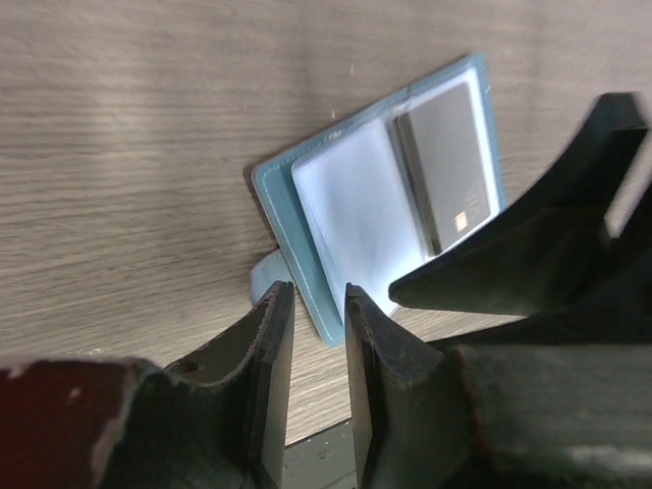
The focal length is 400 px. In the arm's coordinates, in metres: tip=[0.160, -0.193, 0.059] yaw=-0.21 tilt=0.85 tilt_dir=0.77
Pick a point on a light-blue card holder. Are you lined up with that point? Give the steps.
Light-blue card holder: pixel (295, 262)
Spot straight below the gripper: (266, 269)
Error right in the image ≈ 0.013 m
Error up in the image ≈ 0.003 m
Image right, in the arm's axes = (cos(yaw), sin(yaw)) = (cos(-0.21), sin(-0.21)) = (0.978, -0.208)
Image up, in the arm's axes = (-sin(yaw), cos(yaw)) = (0.208, 0.978)
Move = error right · image right + error up · image up = 0.013 · (0.978, -0.208) + 0.003 · (0.208, 0.978) = (0.013, 0.000) m
Goal = tip + move = (0.160, -0.193) + (0.013, 0.000) = (0.173, -0.193) m
Length of the move = √(0.013² + 0.000²) = 0.013 m
Lined up (within 0.02 m)? 0.013 < 0.02, so yes
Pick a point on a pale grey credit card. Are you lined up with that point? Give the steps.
Pale grey credit card: pixel (438, 134)
Spot straight below the gripper: (266, 269)
Error right in the image ≈ 0.098 m
Error up in the image ≈ 0.064 m
Image right, in the arm's axes = (cos(yaw), sin(yaw)) = (cos(-0.21), sin(-0.21)) = (0.978, -0.208)
Image up, in the arm's axes = (-sin(yaw), cos(yaw)) = (0.208, 0.978)
Move = error right · image right + error up · image up = 0.098 · (0.978, -0.208) + 0.064 · (0.208, 0.978) = (0.109, 0.042) m
Goal = tip + move = (0.160, -0.193) + (0.109, 0.042) = (0.269, -0.151) m
Length of the move = √(0.109² + 0.042²) = 0.117 m
Lined up (within 0.02 m)? 0.117 ≥ 0.02, so no
